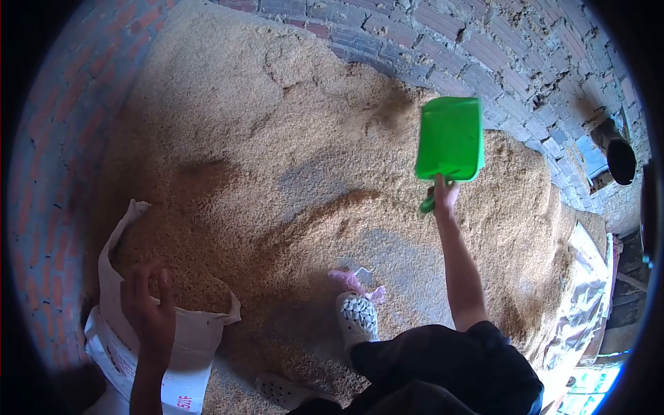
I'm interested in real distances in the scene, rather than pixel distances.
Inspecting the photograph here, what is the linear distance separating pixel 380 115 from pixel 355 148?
0.558 feet

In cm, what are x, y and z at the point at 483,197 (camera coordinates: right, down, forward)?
(67.8, -6.7, 78.3)

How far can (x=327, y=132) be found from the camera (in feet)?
2.479

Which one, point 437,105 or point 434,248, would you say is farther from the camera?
point 434,248

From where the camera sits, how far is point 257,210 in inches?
25.07

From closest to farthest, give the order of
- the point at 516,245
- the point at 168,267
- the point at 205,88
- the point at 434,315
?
1. the point at 168,267
2. the point at 205,88
3. the point at 434,315
4. the point at 516,245

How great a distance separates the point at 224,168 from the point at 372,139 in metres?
0.551

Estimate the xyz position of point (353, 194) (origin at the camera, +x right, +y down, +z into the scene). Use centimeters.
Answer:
(7.1, -6.3, 72.6)

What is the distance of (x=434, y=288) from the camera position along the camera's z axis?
2.238ft

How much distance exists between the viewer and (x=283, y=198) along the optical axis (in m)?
0.687

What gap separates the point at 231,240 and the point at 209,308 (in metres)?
0.218

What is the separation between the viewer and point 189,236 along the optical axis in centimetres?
50.2

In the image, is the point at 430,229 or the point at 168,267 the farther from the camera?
the point at 430,229

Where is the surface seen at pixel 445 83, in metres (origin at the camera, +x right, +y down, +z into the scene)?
(0.419, -0.481, 0.605)

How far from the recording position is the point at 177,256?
1.461ft

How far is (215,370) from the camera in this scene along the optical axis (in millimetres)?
472

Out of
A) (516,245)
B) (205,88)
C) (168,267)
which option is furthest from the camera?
(516,245)

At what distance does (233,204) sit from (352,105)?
0.556 m

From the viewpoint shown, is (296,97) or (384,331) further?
(296,97)

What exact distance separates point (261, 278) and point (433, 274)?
591 millimetres

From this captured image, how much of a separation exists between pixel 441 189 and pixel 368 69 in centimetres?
50.8

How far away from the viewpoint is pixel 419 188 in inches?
30.57

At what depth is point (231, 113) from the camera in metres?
0.638
